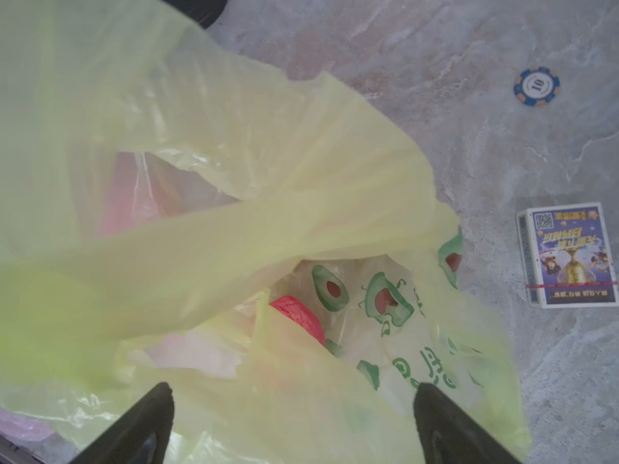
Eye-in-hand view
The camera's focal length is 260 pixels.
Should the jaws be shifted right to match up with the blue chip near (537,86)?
yep
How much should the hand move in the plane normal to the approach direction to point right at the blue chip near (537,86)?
26.4 centimeters right and 10.6 centimeters up
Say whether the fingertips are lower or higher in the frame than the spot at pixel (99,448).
higher
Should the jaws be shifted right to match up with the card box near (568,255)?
yep
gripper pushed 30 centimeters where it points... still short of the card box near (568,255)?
nope
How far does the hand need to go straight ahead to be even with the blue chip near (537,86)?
26.7 centimeters
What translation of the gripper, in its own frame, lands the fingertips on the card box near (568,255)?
25.5 centimeters right, 2.9 centimeters down and 15.3 centimeters forward
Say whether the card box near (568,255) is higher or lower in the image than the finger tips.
higher
